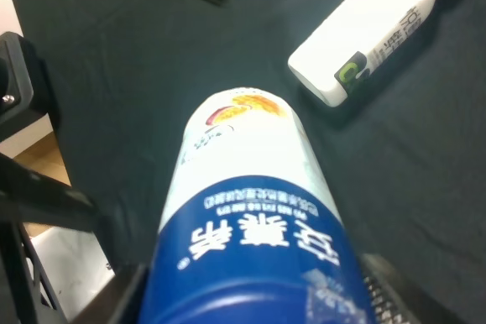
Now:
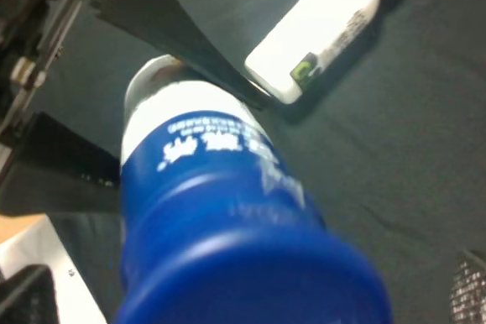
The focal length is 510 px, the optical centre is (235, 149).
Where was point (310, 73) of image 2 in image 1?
[357, 75]
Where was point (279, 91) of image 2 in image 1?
[322, 92]
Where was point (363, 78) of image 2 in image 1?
[415, 81]
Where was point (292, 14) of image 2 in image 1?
[340, 11]
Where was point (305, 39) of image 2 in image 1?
[353, 39]
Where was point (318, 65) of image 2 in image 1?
[366, 67]
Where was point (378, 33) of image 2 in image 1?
[434, 32]
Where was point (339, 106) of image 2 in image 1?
[388, 110]
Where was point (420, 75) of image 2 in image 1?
[479, 79]
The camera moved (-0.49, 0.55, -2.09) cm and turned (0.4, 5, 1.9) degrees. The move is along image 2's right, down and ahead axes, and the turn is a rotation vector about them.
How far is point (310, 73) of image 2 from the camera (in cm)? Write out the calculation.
In image 1: (357, 75)
Lens distortion: small
Without the rotation = (357, 75) rotated by (-0.4, -5, -1.9) degrees = (308, 77)
Disparity in y = 77 − 73 = 4 px, too small to triangulate
Depth ≈ 41.5 cm
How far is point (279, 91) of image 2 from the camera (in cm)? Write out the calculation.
In image 1: (322, 92)
Lens distortion: small
Without the rotation = (322, 92) rotated by (-0.4, -5, -1.9) degrees = (275, 94)
Disparity in x = 275 − 279 = -4 px, too small to triangulate
Depth ≈ 41.5 cm
